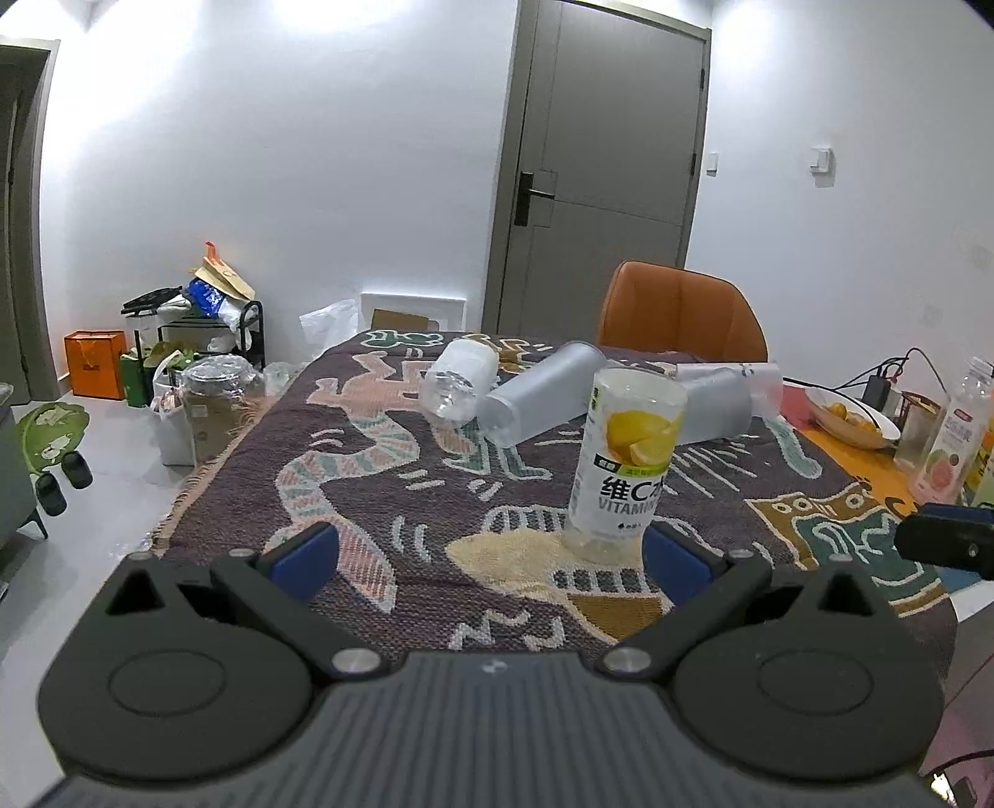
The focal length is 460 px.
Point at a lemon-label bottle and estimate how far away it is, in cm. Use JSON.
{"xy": [637, 408], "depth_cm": 26.1}
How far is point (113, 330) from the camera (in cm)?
174.0
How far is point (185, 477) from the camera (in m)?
1.417
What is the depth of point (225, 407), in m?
1.280
